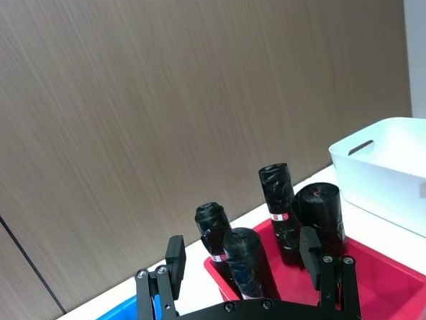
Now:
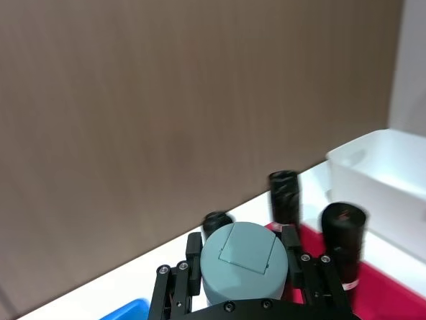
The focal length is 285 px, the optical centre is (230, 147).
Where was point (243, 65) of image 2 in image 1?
[238, 76]
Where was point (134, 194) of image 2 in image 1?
[152, 201]
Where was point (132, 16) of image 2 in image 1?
[131, 49]
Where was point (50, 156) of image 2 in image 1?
[77, 171]
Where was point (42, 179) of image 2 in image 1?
[72, 191]
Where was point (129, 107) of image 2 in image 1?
[138, 125]
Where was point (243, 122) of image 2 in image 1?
[246, 128]
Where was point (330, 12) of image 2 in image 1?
[319, 15]
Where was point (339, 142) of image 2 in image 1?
hidden
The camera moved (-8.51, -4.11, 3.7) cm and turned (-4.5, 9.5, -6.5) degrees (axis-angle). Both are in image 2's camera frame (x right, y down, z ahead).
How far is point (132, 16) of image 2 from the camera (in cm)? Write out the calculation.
Match in image 1: (131, 49)
Lens distortion: small
Without the rotation = (131, 49) rotated by (4.5, -9.5, 6.5) degrees = (85, 0)
Disparity in x = 85 - 132 = -47 px
Pixels from centre = 85 - 230 = -145 px
Depth = (focal length * move right - pixels from centre * move ahead) / disparity = (285 * (-8.51) - (-145) * 3.7) / (-47) = (-2425.35 - (-536.5)) / (-47) = -1888.85 / (-47) = 40.2 cm
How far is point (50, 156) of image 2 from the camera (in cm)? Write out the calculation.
Match in image 1: (77, 171)
Lens distortion: small
Without the rotation = (77, 171) rotated by (4.5, -9.5, 6.5) degrees = (9, 128)
Disparity in x = 9 - 50 = -41 px
Pixels from centre = 9 - 230 = -221 px
Depth = (focal length * move right - pixels from centre * move ahead) / disparity = (285 * (-8.51) - (-221) * 3.7) / (-41) = (-2425.35 - (-817.7)) / (-41) = -1607.65 / (-41) = 39.2 cm
